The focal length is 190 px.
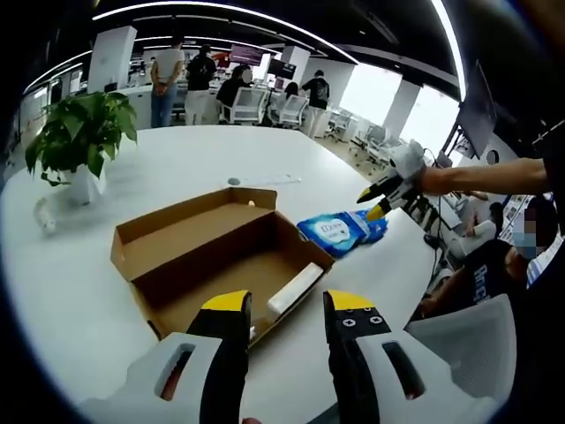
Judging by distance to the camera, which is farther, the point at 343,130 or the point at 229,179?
the point at 343,130

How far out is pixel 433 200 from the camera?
2.446ft

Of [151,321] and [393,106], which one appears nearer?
[151,321]

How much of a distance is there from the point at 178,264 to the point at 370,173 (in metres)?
3.58

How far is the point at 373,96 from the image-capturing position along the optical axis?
4.20 m

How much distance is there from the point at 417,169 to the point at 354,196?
0.41 meters

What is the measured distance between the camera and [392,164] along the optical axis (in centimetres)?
35.5

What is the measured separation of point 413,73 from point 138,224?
5838 millimetres

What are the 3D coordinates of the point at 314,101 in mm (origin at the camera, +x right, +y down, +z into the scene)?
(473, -2041, 3037)

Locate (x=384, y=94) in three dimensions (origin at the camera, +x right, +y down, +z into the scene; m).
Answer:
(2.652, -3.223, 3.976)

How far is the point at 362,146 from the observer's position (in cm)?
415.9

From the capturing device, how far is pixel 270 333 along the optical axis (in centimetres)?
26.0

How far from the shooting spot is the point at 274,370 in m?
0.21

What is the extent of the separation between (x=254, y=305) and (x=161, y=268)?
0.17 metres

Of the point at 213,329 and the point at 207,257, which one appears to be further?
the point at 207,257

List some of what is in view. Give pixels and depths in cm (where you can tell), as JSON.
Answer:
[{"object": "brown cardboard shoe box", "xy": [221, 256], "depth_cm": 30.6}, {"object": "potted green plant", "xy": [81, 141]}]

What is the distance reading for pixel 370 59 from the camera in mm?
3711

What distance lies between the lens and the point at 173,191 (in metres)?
0.44
